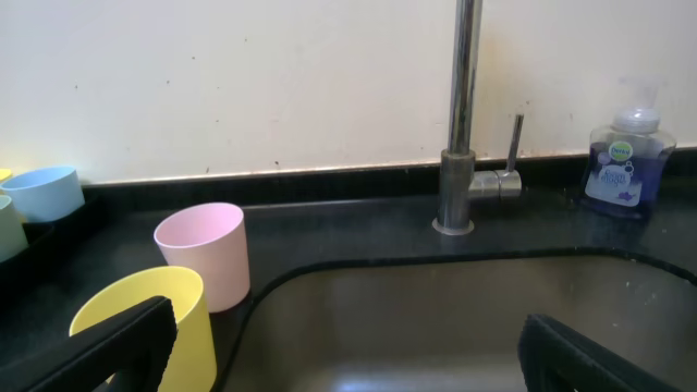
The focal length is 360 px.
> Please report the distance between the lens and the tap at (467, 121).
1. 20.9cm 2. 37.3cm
2
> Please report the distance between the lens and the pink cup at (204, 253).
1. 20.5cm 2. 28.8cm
2
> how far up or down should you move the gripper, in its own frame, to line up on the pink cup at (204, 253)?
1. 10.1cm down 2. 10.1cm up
1
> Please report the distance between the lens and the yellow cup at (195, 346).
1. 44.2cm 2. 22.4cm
2
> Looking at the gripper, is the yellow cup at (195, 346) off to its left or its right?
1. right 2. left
2
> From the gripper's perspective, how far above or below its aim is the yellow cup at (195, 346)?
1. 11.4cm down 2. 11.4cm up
1
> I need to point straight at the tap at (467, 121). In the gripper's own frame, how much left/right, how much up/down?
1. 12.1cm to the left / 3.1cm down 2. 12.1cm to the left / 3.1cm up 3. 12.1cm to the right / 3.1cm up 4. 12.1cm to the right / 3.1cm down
4
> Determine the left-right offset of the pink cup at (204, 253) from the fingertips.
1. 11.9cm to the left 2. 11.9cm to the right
1
